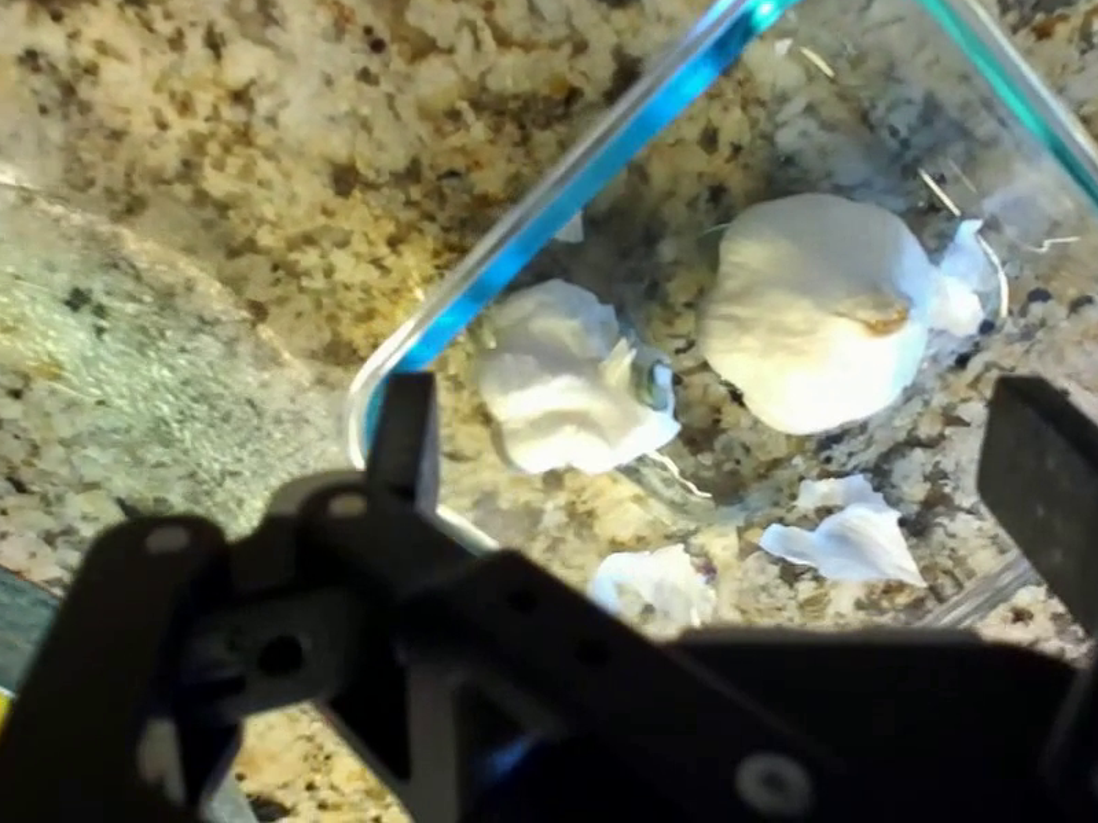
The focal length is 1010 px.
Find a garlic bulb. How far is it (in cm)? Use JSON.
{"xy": [829, 296], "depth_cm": 23.5}
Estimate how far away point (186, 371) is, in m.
0.28
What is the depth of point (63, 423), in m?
0.29
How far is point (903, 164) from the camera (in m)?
0.27
